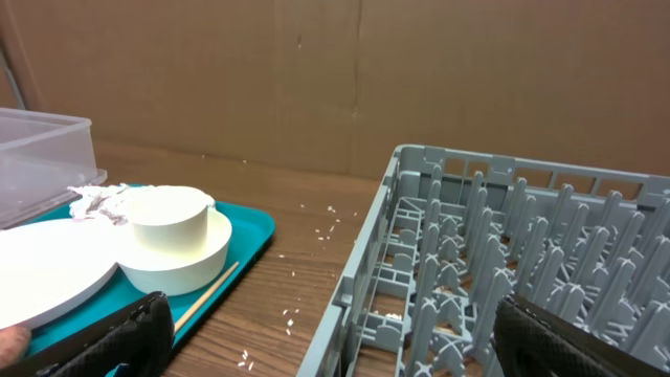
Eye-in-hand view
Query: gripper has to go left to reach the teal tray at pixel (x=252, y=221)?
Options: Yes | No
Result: Yes
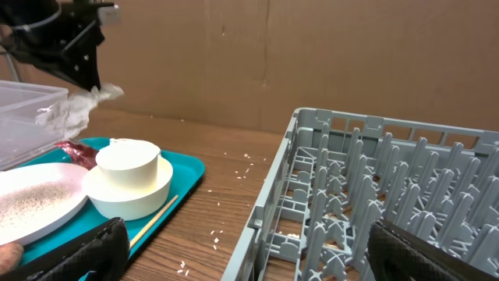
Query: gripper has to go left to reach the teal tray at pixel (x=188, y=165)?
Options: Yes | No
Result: Yes
